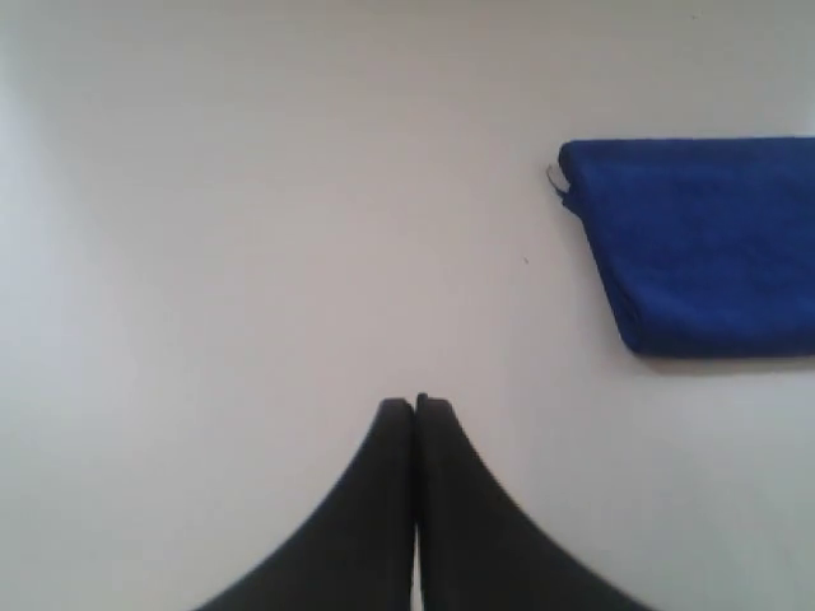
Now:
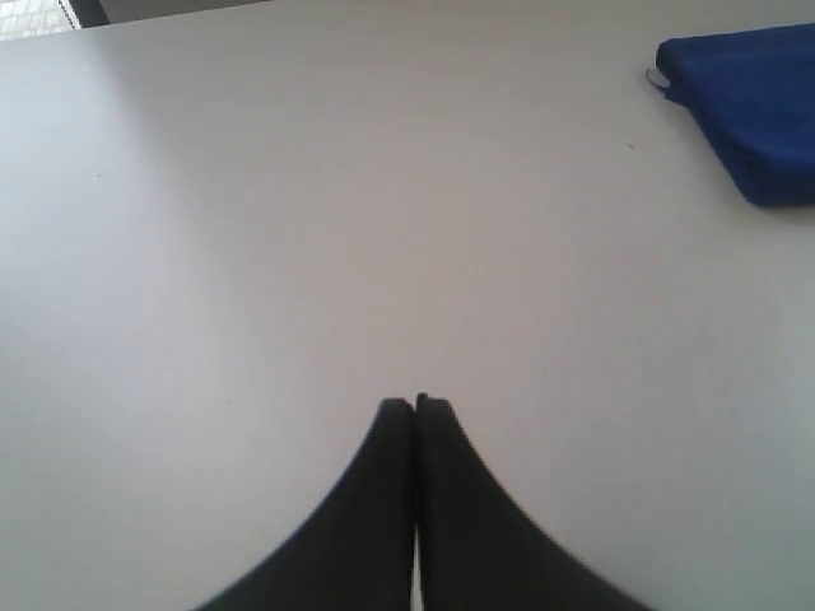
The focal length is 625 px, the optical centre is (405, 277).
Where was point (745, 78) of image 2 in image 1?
[636, 199]
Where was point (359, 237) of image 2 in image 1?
[250, 348]
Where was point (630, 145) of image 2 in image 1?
[526, 259]
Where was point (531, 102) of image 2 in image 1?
[437, 187]
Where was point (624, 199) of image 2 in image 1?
[515, 327]
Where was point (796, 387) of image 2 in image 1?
[646, 572]
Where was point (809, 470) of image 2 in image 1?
out of view
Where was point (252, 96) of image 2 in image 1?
[139, 131]
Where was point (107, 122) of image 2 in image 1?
out of view
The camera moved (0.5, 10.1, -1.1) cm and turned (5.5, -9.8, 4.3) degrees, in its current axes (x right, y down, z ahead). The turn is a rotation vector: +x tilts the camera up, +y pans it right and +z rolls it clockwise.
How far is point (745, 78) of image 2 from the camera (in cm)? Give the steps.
Match in image 1: (636, 199)
Lens distortion: small
Without the rotation = (636, 199) rotated by (-5.5, 9.8, -4.3) degrees = (759, 233)
Disparity in y = 233 - 78 = 155 px
Pixels from centre = 233 - 277 = -44 px
Depth = (focal length · move down - pixels from centre · move ahead) / disparity = (625 · 10.1 - (-44) · (-1.1)) / 155 = (6312.5 - 48.4) / 155 = 6264.1 / 155 = 40.4 cm
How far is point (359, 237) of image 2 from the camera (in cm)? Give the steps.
Match in image 1: (250, 348)
Lens distortion: small
Without the rotation = (250, 348) rotated by (-5.5, 9.8, -4.3) degrees = (366, 414)
Disparity in y = 414 - 237 = 177 px
Pixels from centre = 414 - 277 = 137 px
Depth = (focal length · move down - pixels from centre · move ahead) / disparity = (625 · 10.1 - 137 · (-1.1)) / 177 = (6312.5 - (-150.7)) / 177 = 6463.2 / 177 = 36.5 cm
